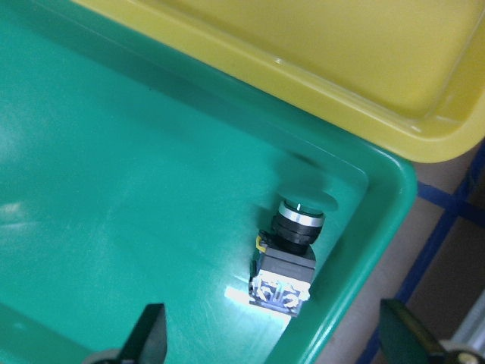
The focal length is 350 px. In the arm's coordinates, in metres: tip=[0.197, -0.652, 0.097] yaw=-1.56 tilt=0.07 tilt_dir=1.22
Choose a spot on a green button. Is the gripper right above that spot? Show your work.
Green button: at (293, 254)
Where the gripper would land: (270, 269)
Error right in the image ≈ 0.014 m
Error up in the image ≈ 0.009 m
Image right, in the arm's axes = (cos(yaw), sin(yaw)) = (cos(-1.56), sin(-1.56)) = (0.011, -1.000)
Image up, in the arm's axes = (-sin(yaw), cos(yaw)) = (1.000, 0.011)
Move = error right × image right + error up × image up = 0.014 × (0.011, -1.000) + 0.009 × (1.000, 0.011) = (0.009, -0.014) m
New position = tip + move = (0.197, -0.652) + (0.009, -0.014) = (0.206, -0.666) m
Length of the move = √(0.009² + (-0.014)²) = 0.017 m
Lined up (within 0.02 m)? 0.017 < 0.02, so yes
